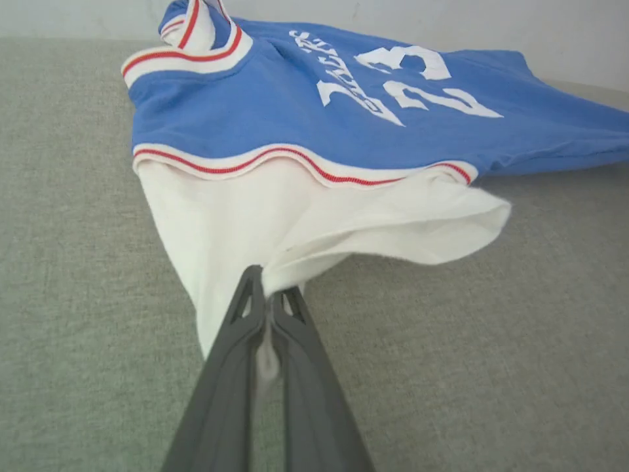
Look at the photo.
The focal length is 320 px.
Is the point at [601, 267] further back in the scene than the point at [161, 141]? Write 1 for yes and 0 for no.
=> 1
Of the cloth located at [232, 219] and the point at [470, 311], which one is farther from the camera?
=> The point at [470, 311]
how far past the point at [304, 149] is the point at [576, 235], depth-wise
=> About 4.2 cm
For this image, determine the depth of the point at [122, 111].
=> About 19.0 cm
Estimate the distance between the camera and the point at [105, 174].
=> About 15.8 cm
